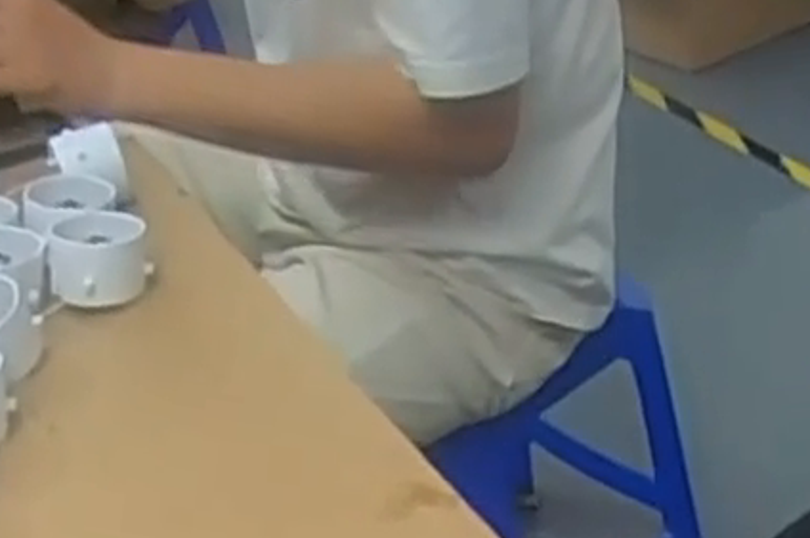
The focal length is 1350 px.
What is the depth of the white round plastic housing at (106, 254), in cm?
72.9
